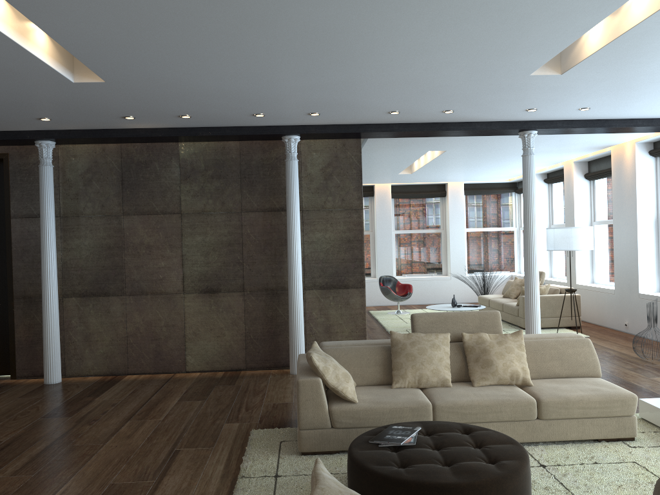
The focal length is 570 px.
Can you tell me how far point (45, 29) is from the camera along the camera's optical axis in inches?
144

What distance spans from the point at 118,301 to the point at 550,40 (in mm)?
5638

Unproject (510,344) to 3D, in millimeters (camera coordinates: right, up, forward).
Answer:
(1504, -807, 4754)

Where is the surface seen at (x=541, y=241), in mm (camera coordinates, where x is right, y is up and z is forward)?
(4711, 136, 12717)

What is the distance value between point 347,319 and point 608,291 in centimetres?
515

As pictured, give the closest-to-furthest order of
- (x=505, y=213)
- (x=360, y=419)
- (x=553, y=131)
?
(x=360, y=419) < (x=553, y=131) < (x=505, y=213)

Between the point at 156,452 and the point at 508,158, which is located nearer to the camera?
the point at 156,452

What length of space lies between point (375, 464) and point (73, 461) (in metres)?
2.48

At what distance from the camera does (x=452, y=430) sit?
366cm

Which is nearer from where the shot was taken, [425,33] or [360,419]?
[425,33]

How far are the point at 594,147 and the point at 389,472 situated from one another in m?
7.85

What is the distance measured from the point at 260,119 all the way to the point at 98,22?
9.69 ft

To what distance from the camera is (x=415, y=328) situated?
494cm

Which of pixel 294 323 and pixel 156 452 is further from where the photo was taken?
pixel 294 323

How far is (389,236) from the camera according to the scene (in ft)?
46.3

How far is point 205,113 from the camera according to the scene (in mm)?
6056

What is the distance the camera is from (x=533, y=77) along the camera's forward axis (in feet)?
16.6

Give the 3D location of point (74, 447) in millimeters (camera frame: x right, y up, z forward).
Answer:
(-2047, -1603, 4579)

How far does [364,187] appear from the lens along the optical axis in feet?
47.0

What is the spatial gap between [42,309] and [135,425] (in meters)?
2.84

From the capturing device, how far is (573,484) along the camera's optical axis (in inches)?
141

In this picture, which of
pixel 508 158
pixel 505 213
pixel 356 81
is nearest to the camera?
pixel 356 81

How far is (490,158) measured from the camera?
33.0 feet
